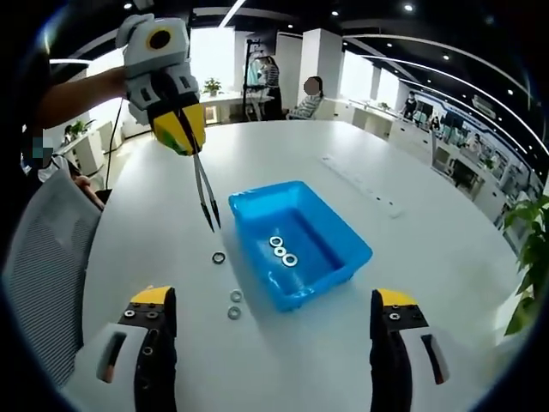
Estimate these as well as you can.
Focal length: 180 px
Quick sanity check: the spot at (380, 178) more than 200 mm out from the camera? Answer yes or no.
Yes
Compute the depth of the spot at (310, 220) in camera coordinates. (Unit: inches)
Depth: 11.0 in.
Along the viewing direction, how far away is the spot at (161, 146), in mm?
The spot at (161, 146) sits about 551 mm away.
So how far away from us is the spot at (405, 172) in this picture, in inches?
Estimated at 19.9 in.
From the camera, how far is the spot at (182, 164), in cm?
I'd say 43.3 cm.
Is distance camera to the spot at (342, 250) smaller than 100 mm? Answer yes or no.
No
